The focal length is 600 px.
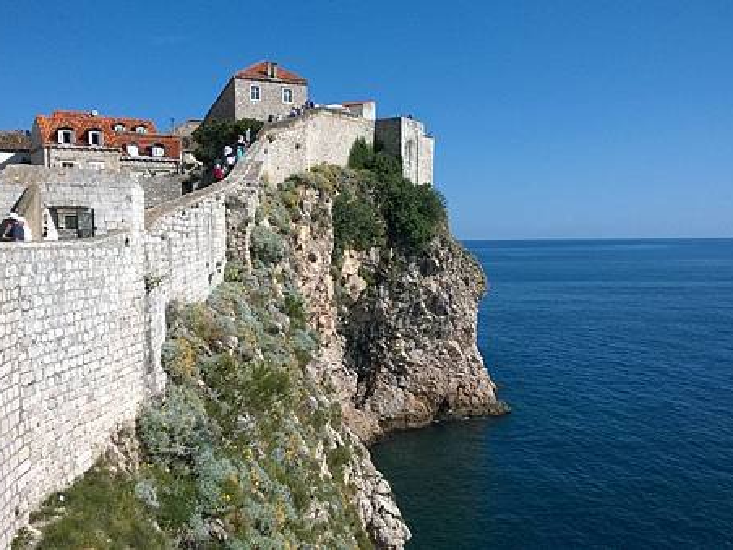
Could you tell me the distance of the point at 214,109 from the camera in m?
41.8

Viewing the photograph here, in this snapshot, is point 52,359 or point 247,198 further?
point 247,198

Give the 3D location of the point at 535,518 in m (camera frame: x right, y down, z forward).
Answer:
(7.99, 11.50, 29.06)

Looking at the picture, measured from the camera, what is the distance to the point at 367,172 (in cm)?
3999

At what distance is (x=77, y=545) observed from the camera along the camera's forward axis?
8.45 metres

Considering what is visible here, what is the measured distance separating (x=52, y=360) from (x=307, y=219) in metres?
23.3

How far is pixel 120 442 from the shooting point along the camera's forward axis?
1138 cm

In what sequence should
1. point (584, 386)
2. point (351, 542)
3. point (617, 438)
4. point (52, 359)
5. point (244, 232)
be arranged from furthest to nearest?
point (584, 386) → point (617, 438) → point (244, 232) → point (351, 542) → point (52, 359)

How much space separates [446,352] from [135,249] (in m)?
32.8

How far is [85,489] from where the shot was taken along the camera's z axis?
9797mm

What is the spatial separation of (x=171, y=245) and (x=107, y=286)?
396 centimetres

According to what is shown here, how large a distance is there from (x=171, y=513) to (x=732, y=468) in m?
32.7

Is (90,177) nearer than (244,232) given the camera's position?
Yes

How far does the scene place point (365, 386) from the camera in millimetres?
41708

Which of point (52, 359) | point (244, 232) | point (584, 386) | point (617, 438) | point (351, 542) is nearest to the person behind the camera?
point (52, 359)

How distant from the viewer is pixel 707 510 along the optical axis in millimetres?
29528

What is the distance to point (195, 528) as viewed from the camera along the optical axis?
11.1 m

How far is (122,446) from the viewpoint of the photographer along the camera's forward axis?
11.4 metres

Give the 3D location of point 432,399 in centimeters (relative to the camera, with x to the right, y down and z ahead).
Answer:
(454, 868, 4235)

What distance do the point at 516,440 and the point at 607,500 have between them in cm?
828

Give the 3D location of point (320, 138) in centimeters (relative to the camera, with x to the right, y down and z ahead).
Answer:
(-276, -809, 3581)

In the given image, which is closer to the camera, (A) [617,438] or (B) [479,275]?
(A) [617,438]

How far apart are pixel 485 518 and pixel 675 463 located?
12544 mm
